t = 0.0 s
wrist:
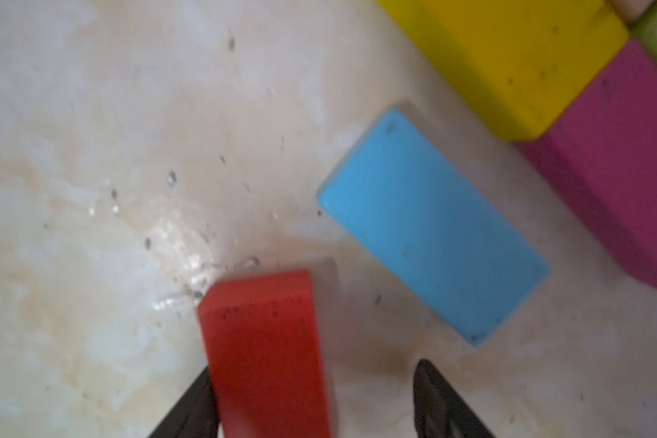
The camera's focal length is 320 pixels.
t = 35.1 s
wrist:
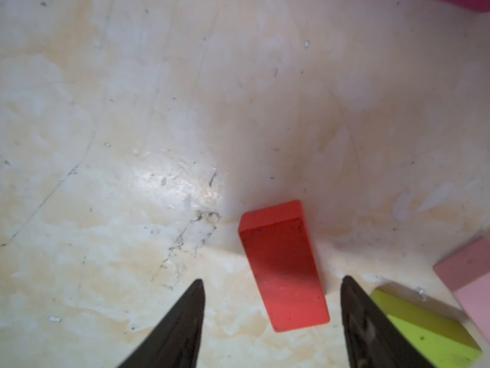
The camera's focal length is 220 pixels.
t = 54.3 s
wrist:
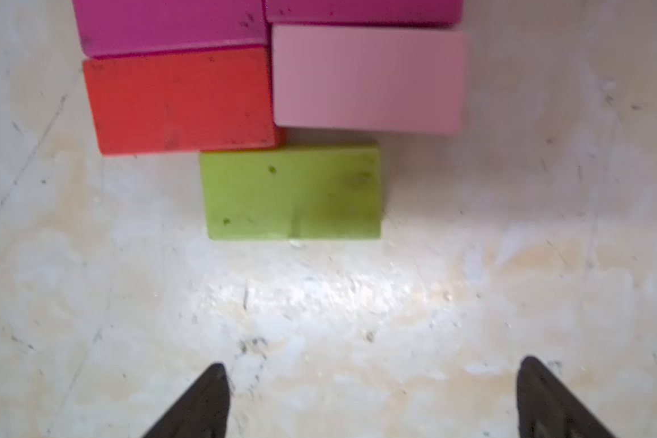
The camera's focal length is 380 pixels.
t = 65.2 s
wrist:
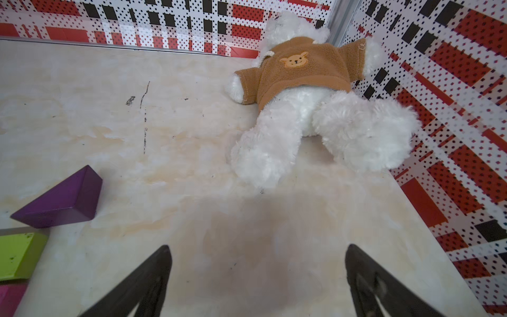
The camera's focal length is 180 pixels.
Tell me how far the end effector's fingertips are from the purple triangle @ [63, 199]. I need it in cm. I'd put it at 17.0 centimetres.
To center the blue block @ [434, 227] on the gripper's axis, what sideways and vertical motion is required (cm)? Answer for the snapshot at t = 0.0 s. 3.0 centimetres right and 4.9 centimetres up should do it.
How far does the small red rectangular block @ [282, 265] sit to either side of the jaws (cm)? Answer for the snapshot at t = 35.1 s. About 0.6 centimetres right, I think.
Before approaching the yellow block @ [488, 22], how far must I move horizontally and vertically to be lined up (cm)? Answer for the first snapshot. Adjust 3.9 centimetres right and 9.1 centimetres up.
